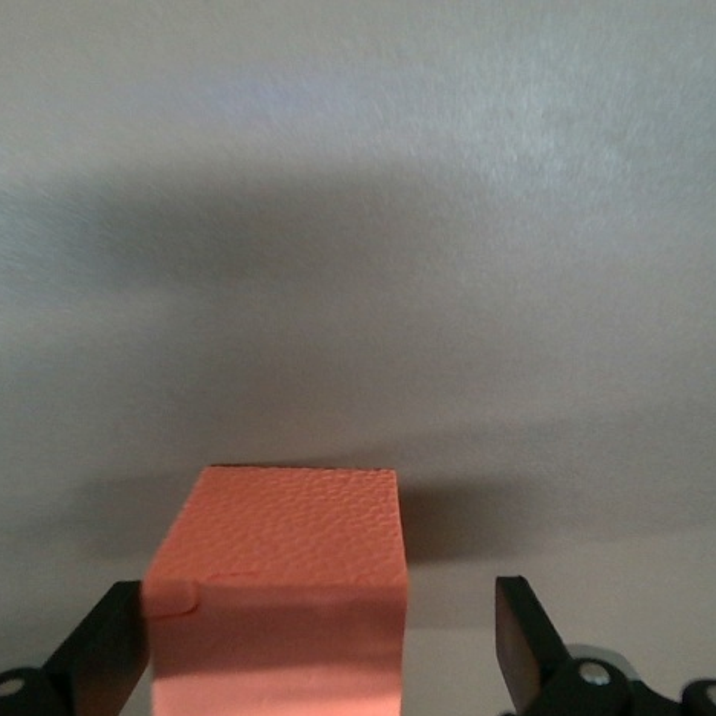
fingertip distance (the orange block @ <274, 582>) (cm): 4
